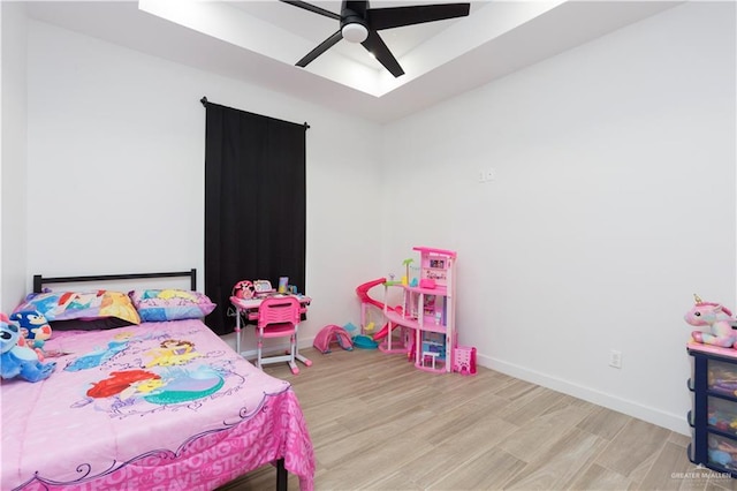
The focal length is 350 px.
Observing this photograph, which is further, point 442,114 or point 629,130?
point 442,114

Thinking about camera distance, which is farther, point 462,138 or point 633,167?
point 462,138

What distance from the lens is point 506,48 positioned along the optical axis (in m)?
2.79

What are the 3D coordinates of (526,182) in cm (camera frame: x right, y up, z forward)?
(140, 55, 310)

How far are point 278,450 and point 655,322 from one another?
8.27 ft

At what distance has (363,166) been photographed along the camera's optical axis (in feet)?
14.5

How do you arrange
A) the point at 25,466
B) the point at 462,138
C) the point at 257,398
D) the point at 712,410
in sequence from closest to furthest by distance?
the point at 25,466 → the point at 257,398 → the point at 712,410 → the point at 462,138

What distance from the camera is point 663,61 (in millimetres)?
2348

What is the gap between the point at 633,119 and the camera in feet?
8.14

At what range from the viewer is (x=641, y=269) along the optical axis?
2.45 m

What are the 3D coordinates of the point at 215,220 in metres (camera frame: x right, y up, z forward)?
(-1.41, 0.23, 3.26)

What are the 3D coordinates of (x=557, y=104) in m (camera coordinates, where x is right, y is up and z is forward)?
(1.56, 1.16, 2.89)

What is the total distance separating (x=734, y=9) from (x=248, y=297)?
12.9 ft

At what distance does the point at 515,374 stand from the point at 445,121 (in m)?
2.63

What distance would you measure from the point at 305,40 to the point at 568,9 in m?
2.12

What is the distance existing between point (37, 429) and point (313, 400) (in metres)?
1.71

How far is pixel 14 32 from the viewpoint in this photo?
2207 mm

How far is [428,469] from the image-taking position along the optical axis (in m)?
1.89

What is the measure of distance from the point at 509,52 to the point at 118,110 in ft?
10.5

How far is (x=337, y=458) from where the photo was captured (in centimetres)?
197

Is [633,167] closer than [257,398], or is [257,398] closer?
[257,398]

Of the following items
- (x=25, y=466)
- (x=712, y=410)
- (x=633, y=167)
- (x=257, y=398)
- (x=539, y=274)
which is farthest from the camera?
(x=539, y=274)

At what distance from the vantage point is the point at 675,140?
90.9 inches
